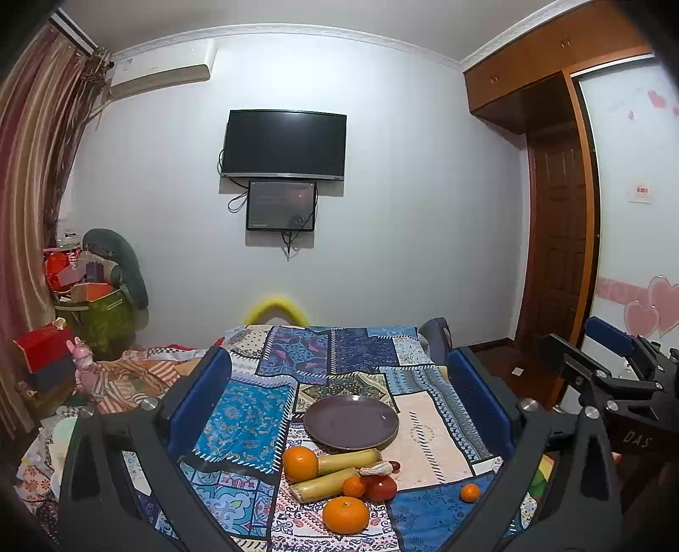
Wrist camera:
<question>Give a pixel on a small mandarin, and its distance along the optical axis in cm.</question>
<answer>(x=354, y=486), 28 centimeters</answer>
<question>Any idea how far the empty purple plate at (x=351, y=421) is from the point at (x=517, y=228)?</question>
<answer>approx. 223 centimeters</answer>
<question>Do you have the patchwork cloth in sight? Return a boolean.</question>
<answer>true</answer>
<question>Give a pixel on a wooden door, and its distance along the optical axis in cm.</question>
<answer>(x=556, y=238), 156 centimeters</answer>
